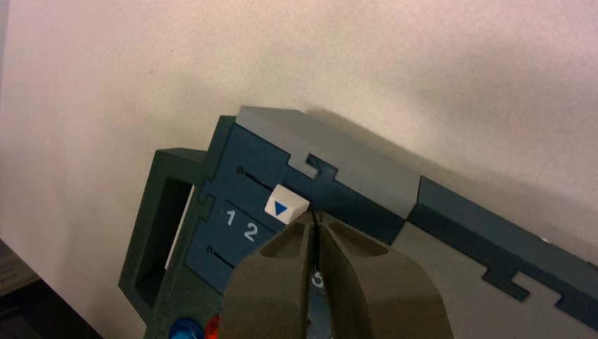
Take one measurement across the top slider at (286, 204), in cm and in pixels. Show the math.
Real size ≈ 1.5 cm
Edge pixels: (278, 219), (294, 192)
Apparent size = √((294 - 278)² + (219 - 192)²) = 31 px
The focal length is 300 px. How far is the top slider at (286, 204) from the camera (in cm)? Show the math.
Distance from the camera = focal length · real size / apparent size = 300 · 1.5 / 31 = 14.5 cm
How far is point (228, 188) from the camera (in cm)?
16.9
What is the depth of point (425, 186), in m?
0.154
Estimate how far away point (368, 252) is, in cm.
9.2
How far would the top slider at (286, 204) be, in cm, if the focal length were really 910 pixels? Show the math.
Distance from the camera = focal length · real size / apparent size = 910 · 1.5 / 31 = 44.0 cm
